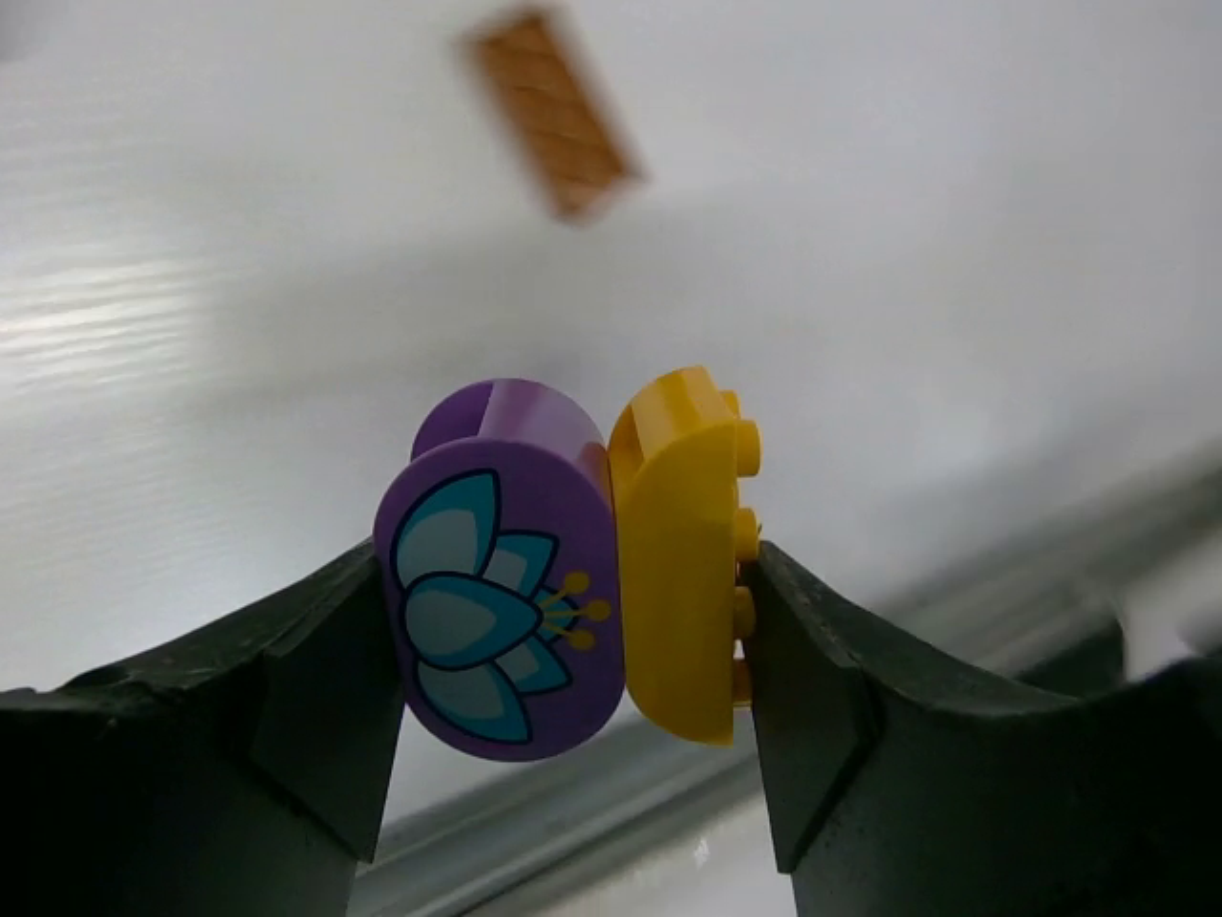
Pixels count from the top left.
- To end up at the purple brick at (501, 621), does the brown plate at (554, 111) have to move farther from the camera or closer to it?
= closer
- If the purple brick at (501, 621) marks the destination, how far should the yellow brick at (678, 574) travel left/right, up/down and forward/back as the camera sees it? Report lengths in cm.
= 2.9 left, 0.8 down, 0.1 forward
